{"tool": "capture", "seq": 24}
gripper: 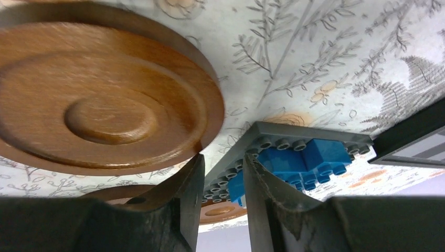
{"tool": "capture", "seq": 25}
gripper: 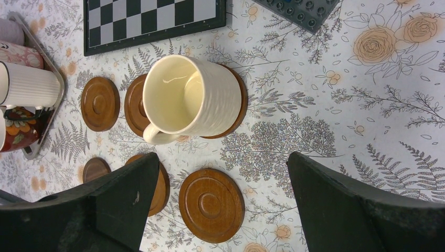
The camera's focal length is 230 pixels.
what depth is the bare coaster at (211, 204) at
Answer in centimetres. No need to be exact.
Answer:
34 centimeters.
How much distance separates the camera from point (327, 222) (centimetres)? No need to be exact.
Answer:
9 centimeters.
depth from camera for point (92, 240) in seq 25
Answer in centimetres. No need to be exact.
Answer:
8 centimeters.
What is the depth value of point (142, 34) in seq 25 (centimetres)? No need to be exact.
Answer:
38 centimeters.
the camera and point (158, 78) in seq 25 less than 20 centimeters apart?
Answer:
No.
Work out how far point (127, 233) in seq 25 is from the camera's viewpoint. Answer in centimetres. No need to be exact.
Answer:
10 centimeters.
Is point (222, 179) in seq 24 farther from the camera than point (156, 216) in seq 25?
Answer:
No.
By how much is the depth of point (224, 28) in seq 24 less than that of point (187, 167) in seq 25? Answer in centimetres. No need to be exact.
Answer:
28 centimeters.
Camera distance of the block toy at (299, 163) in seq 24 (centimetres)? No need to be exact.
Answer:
17 centimeters.
